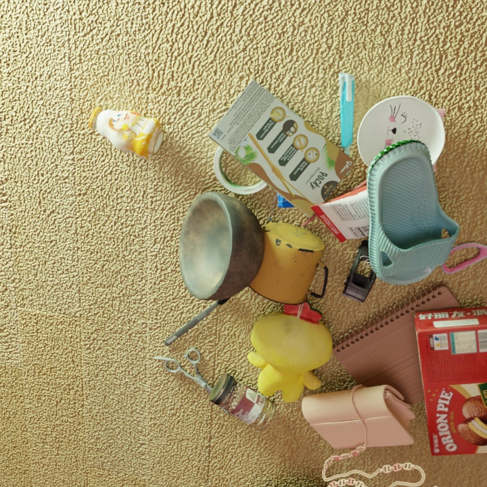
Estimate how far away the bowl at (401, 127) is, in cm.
86.2
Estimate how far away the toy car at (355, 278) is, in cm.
94.1
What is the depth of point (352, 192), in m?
0.893
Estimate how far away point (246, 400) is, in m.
1.049
